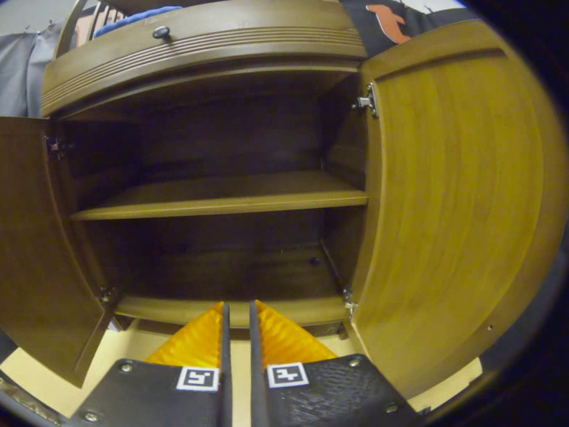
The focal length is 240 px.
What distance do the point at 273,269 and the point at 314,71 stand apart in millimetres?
520

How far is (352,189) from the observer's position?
0.362 m

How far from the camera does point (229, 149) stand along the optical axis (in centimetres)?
53.2

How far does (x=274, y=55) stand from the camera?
0.738 ft

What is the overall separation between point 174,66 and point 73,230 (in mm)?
364

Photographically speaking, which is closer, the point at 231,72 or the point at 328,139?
the point at 231,72

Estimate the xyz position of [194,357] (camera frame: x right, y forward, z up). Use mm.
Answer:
(-34, 76, -72)

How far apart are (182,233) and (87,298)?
0.383m

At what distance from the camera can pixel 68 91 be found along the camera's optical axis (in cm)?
18.7

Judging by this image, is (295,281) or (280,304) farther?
(295,281)

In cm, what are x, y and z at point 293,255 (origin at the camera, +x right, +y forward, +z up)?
(2.8, 66.6, -14.0)

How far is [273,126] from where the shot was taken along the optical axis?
51.8 centimetres

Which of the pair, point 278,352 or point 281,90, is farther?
point 281,90

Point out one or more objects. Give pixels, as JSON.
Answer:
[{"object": "small dark knob", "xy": [161, 32]}]

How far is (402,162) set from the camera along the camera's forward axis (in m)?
0.236

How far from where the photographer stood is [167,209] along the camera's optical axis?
0.987 feet

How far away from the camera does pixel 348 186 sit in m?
0.389

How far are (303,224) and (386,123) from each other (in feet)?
1.530
